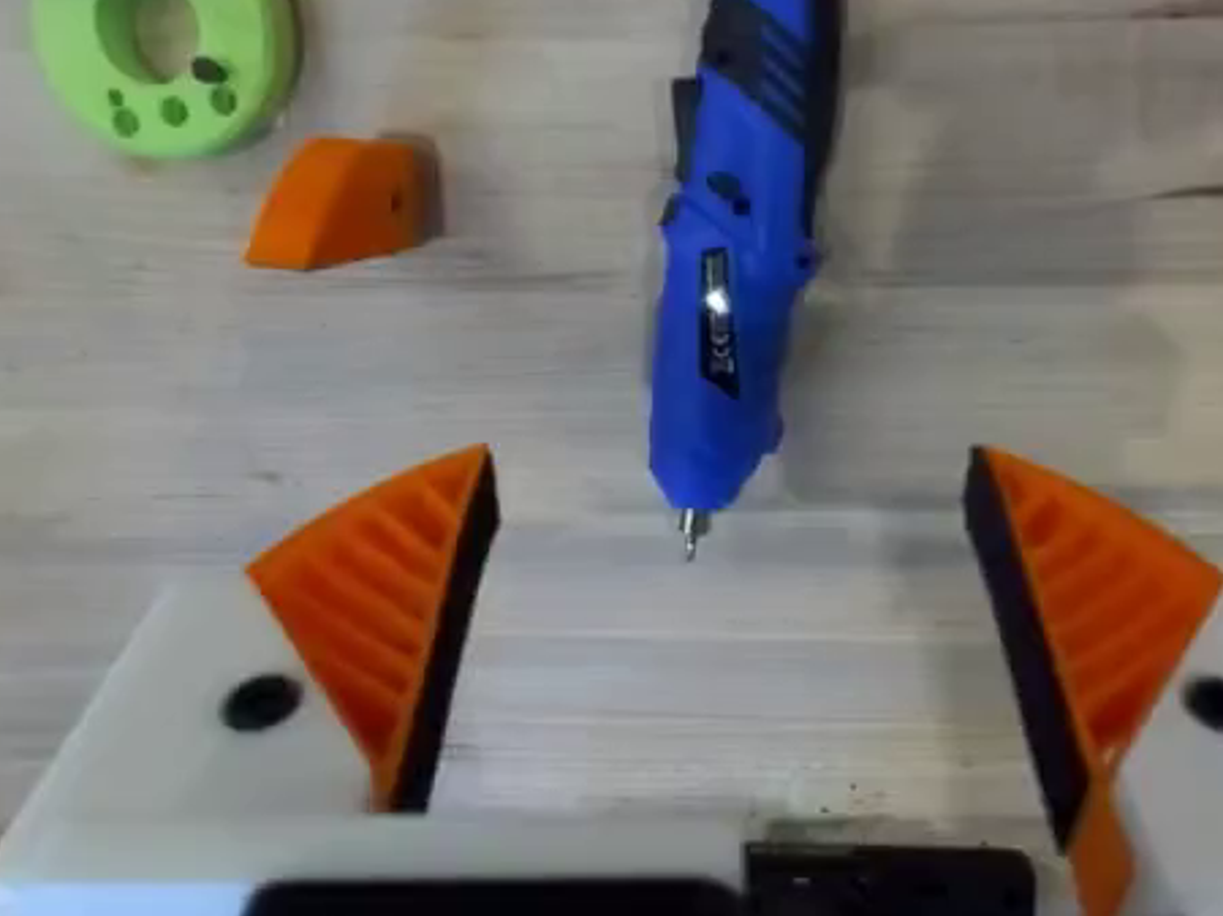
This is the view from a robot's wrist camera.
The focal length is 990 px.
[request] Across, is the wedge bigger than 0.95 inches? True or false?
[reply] True
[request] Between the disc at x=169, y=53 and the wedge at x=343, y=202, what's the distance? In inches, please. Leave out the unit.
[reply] 5
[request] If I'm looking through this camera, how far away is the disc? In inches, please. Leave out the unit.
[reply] 14
